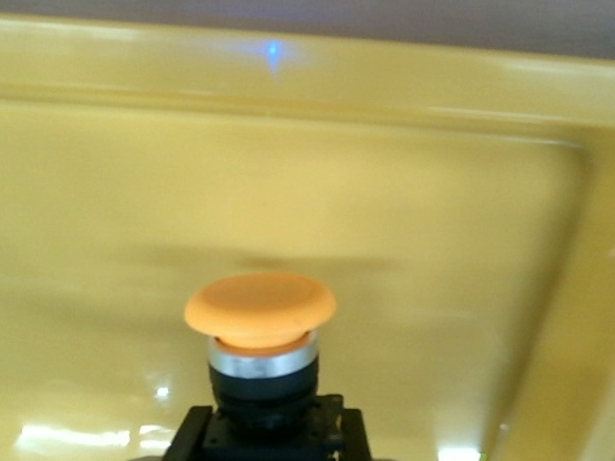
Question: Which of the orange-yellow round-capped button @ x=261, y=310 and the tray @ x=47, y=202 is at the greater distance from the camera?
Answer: the tray

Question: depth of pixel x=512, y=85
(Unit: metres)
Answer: 0.129 metres

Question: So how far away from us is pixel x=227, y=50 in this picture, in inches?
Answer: 4.9 inches

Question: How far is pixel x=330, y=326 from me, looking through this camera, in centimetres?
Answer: 18.5 centimetres

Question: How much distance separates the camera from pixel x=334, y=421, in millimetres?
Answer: 134 millimetres

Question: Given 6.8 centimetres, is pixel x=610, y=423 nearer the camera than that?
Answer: no

